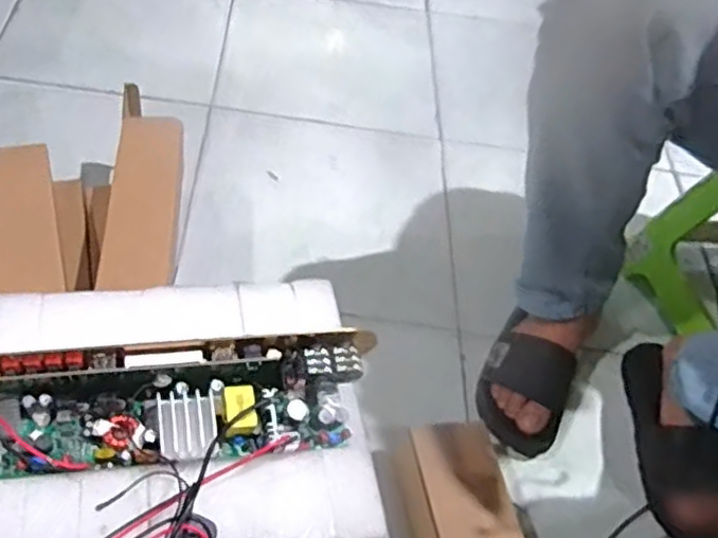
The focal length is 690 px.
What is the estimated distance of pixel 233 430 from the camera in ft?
1.49

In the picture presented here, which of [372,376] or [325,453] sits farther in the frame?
[372,376]

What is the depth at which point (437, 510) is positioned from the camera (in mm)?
741

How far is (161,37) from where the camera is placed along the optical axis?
1.28m

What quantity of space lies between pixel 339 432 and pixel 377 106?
87.2 cm

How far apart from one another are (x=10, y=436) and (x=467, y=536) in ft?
1.59

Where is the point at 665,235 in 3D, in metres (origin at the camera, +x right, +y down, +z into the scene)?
(0.401, -0.041, 1.031)

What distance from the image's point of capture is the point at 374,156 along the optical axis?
116.3 centimetres

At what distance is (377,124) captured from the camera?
1.22 m

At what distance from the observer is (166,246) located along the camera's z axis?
0.74 metres

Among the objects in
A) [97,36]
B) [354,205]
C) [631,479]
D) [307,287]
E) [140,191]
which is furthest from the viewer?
[97,36]

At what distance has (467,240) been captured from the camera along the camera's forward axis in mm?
1090

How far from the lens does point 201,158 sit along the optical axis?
1.06 metres

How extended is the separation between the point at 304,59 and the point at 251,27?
124mm

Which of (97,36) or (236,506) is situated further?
(97,36)

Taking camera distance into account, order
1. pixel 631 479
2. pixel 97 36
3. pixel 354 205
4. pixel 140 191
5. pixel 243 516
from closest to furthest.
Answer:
pixel 243 516 < pixel 140 191 < pixel 631 479 < pixel 354 205 < pixel 97 36

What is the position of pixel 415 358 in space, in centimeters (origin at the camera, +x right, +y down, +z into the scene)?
(6.9, 12.0, 93.9)

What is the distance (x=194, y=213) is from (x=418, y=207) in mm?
347

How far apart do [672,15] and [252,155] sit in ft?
2.12

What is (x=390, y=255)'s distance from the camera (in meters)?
1.04

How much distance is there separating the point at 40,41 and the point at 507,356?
952mm

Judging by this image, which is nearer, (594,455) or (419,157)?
(594,455)

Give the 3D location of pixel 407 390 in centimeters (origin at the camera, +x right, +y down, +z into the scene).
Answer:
(5.7, 15.8, 90.8)
